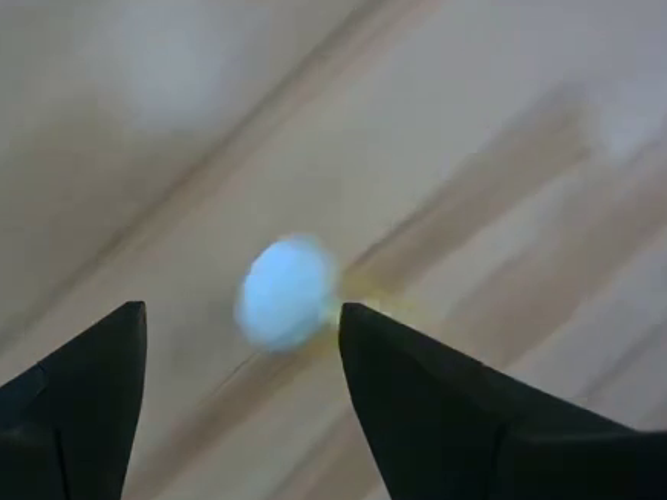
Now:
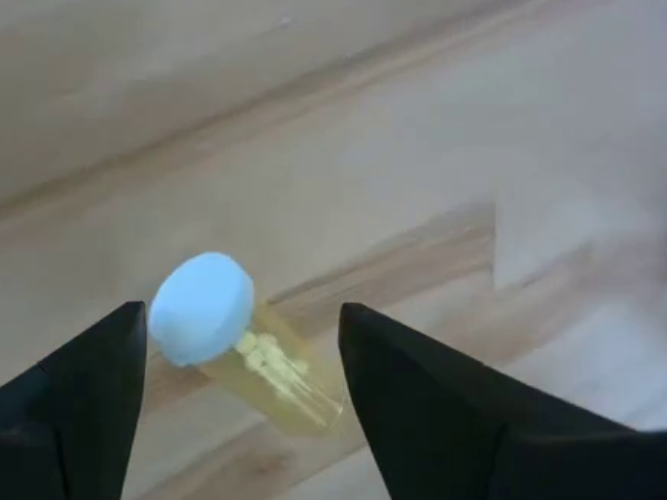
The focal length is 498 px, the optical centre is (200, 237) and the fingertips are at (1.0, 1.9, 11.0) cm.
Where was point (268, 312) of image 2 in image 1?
[356, 276]
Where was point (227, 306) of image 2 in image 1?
[304, 288]
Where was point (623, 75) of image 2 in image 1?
out of view
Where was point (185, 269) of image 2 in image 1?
[262, 262]
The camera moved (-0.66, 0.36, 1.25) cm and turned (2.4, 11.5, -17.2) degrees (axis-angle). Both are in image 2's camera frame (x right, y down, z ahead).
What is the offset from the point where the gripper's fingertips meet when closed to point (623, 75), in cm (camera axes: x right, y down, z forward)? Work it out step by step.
Match in image 1: out of view, so can't triangulate
Depth ≈ 15.5 cm
Right of the camera ≈ 13.4 cm
Down from the camera ≈ -5.1 cm
Offset = (right, down, depth) − fingertips = (13.4, -5.1, 15.5) − (1.0, 1.9, 11.0) = (12.4, -7.0, 4.5) cm
Is that point where the fingertips would close? no
